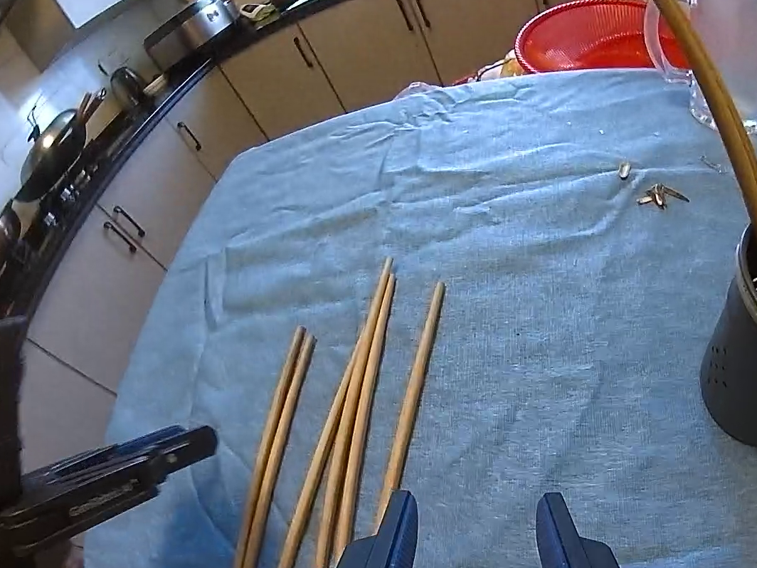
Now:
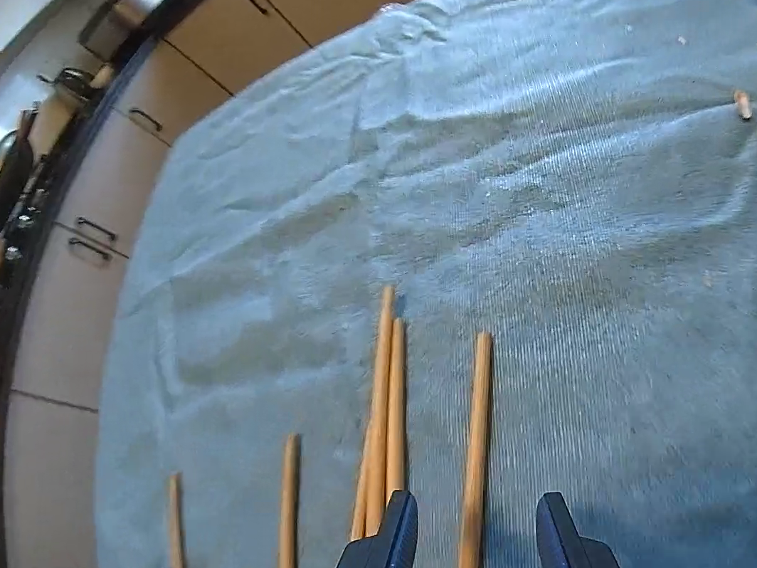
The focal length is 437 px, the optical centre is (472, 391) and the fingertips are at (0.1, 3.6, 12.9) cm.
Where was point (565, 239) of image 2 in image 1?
[495, 239]
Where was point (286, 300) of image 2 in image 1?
[321, 264]
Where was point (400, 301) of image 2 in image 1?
[394, 267]
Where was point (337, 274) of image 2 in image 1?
[357, 252]
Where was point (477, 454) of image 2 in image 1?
[425, 343]
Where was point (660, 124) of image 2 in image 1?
[567, 182]
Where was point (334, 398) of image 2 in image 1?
[343, 317]
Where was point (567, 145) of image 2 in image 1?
[508, 192]
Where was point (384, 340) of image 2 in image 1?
[381, 286]
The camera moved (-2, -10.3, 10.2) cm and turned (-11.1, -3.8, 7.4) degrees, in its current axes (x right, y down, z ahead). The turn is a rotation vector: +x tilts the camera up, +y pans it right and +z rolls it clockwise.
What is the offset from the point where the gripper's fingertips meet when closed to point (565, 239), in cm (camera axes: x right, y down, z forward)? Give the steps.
Match in image 1: (495, 239)
Lens distortion: small
Without the rotation = (495, 239) rotated by (11.1, 3.8, -7.4) degrees = (500, 131)
Shift in y = 131 - 239 = -108 px
Pixels from centre = 131 - 391 = -260 px
Depth = (focal length * move down - pixels from centre * move ahead) / shift = (437 * (-10.3) - (-260) * 10.2) / (-108) = (-4501.1 - (-2652)) / (-108) = -1849.1 / (-108) = 17.1 cm
Right of the camera: about 3.9 cm
Down from the camera: about -6.3 cm
From the fingertips = (right, down, depth) - fingertips = (3.9, -6.3, 17.1) - (0.1, 3.6, 12.9) = (3.8, -9.9, 4.2) cm
Between the fingers? no
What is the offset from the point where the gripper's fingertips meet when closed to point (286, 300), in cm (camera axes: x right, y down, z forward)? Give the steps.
Match in image 1: (321, 264)
Lens distortion: large, but it has little effect on this depth
Without the rotation = (321, 264) rotated by (11.1, 3.8, -7.4) degrees = (322, 190)
Shift in y = 190 - 300 = -110 px
Pixels from centre = 190 - 391 = -201 px
Depth = (focal length * move down - pixels from centre * move ahead) / shift = (437 * (-10.3) - (-201) * 10.2) / (-110) = (-4501.1 - (-2050.2)) / (-110) = -2450.9 / (-110) = 22.3 cm
Right of the camera: about -10.3 cm
Down from the camera: about -5.0 cm
From the fingertips = (right, down, depth) - fingertips = (-10.3, -5.0, 22.3) - (0.1, 3.6, 12.9) = (-10.4, -8.6, 9.4) cm
Between the fingers? no
